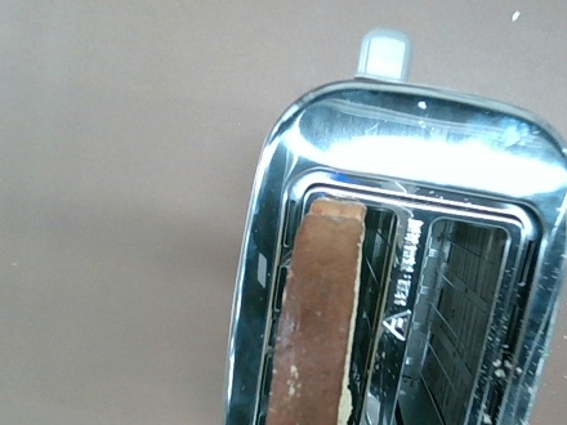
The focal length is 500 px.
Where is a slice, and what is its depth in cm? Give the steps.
Location: (309, 403)
Endpoints: (276, 339), (351, 347)
Apparent size = √((351 − 276)² + (347 − 339)²) = 75 px
Real size ≈ 1.8 cm
Depth = focal length × real size / apparent size = 500 × 1.8 / 75 = 12.0 cm
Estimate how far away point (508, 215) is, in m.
0.23
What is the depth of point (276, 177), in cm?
22.2
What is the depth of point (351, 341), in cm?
13.4
